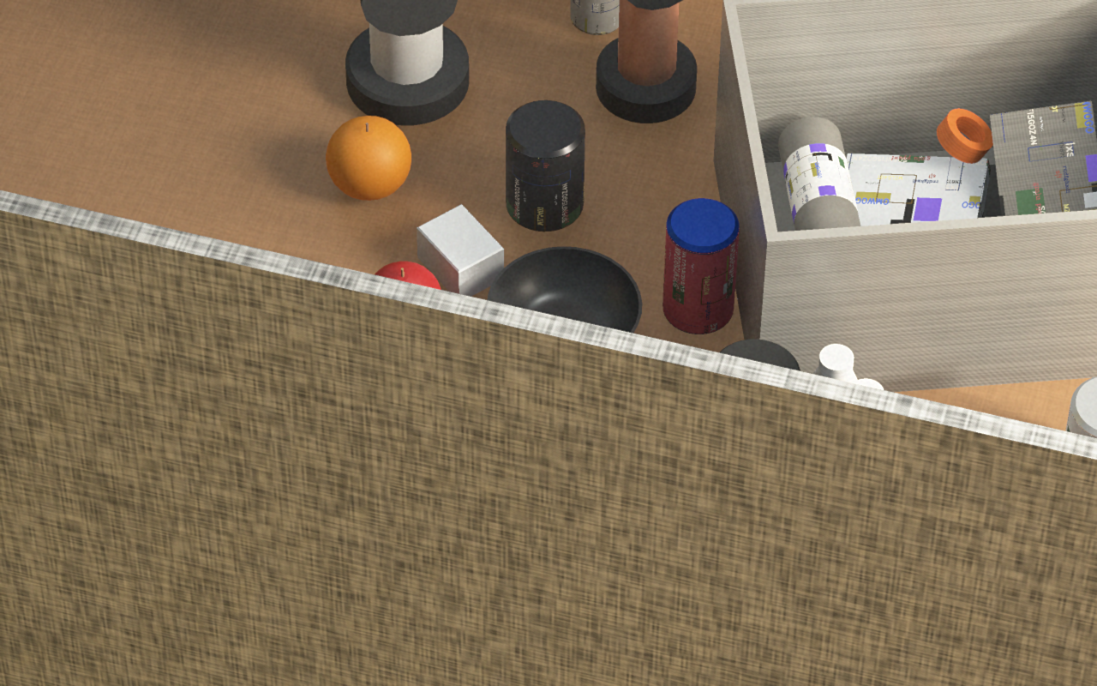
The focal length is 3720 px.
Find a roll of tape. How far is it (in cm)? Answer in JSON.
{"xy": [960, 142], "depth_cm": 344.1}
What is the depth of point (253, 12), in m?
3.69
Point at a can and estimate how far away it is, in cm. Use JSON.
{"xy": [545, 165], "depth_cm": 343.3}
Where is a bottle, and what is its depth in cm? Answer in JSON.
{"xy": [817, 175], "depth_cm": 343.2}
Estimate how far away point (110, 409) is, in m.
3.13
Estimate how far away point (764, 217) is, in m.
3.23
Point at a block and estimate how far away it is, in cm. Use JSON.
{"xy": [459, 252], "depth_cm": 343.2}
